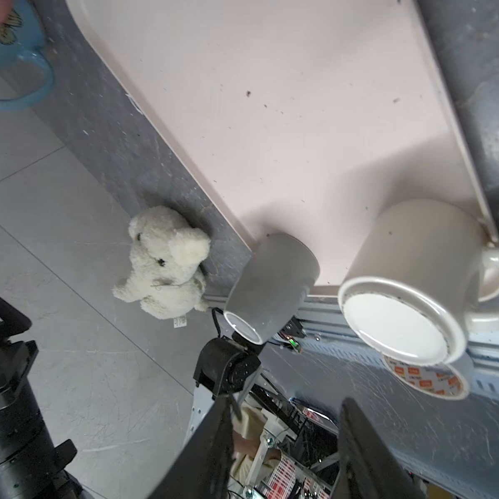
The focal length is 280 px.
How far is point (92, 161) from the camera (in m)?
0.54
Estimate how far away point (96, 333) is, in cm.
64.2
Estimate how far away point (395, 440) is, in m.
0.58
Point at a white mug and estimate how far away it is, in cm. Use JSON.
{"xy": [423, 258], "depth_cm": 16.7}
